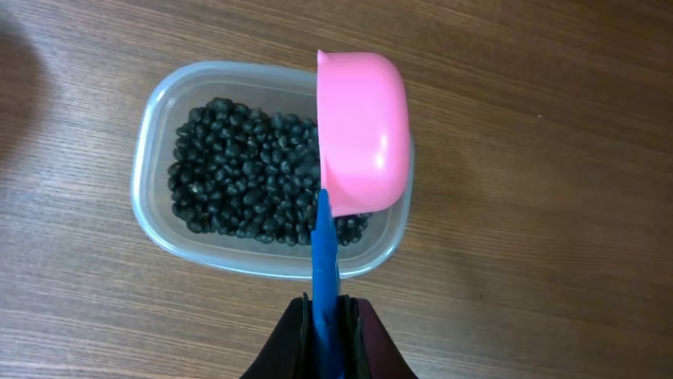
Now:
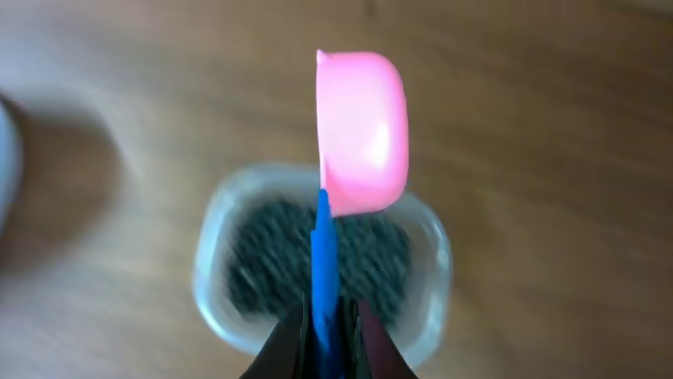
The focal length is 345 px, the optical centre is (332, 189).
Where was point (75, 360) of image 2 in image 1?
[16, 281]
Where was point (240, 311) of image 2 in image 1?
[185, 221]
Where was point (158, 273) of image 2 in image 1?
[99, 189]
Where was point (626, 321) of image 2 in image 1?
[588, 228]
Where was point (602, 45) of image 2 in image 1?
out of view
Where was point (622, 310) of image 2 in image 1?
[585, 218]
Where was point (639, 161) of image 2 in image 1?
[619, 67]
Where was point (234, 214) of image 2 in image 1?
[173, 115]
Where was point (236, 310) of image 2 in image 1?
[181, 219]
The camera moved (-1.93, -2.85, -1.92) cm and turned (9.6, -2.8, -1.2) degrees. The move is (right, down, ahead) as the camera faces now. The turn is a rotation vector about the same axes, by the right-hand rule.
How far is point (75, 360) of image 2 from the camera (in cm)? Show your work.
Same point in image 1: (16, 281)
Lens distortion: small
Without the rotation = (16, 281) rotated by (-9.6, 2.8, 1.2) degrees = (26, 334)
Parallax in x = 26 - 75 = -49 px
Pixels from centre = 26 - 332 = -306 px
Depth = (focal length * move right - pixels from centre * move ahead) / parallax = (345 * (-1.93) - (-306) * (-1.92)) / (-49) = (-665.85 - 587.52) / (-49) = -1253.37 / (-49) = 25.6 cm
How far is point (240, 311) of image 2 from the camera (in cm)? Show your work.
Same point in image 1: (185, 221)
Lens distortion: small
Without the rotation = (185, 221) rotated by (-9.6, 2.8, 1.2) degrees = (199, 277)
Parallax in x = 199 - 240 = -41 px
Pixels from centre = 199 - 332 = -133 px
Depth = (focal length * move right - pixels from centre * move ahead) / parallax = (345 * (-1.93) - (-133) * (-1.92)) / (-41) = (-665.85 - 255.36) / (-41) = -921.21 / (-41) = 22.5 cm
